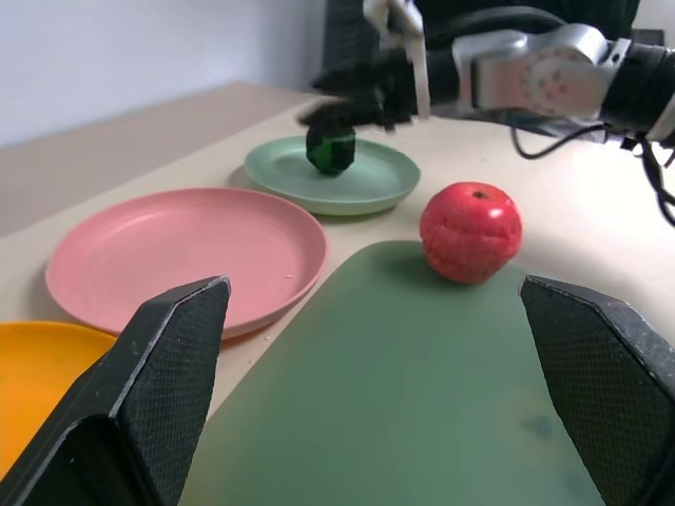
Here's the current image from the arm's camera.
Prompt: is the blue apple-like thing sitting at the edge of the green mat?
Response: The round apple-like thing at the edge of the green mat is red, not blue.

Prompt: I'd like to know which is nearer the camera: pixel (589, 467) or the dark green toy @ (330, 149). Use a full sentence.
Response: Looking at pixel (589, 467) and the dark green toy @ (330, 149), what sits nearer the lens is pixel (589, 467).

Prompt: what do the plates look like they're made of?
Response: Probably plastic

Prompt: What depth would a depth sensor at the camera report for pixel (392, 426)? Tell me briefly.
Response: Pixel (392, 426) lies at roughly 21.7 centimeters from the camera.

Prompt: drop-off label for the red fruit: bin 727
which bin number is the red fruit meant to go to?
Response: The red fruit goes to bin 727.

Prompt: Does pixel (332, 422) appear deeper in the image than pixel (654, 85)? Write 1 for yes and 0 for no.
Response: 0

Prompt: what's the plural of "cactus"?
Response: Cacti or cactuses

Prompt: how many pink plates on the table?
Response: There is one pink plate.

